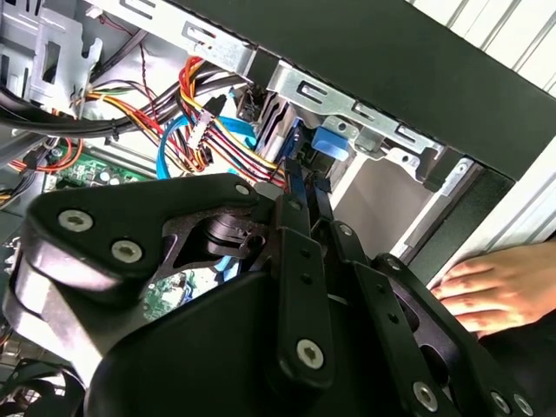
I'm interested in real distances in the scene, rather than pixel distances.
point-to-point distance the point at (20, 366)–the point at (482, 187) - 430 millimetres
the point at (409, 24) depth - 125 millimetres
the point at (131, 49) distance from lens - 269 millimetres
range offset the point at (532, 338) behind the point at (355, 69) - 347 millimetres
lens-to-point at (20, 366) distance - 340 millimetres
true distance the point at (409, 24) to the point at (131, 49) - 225 millimetres
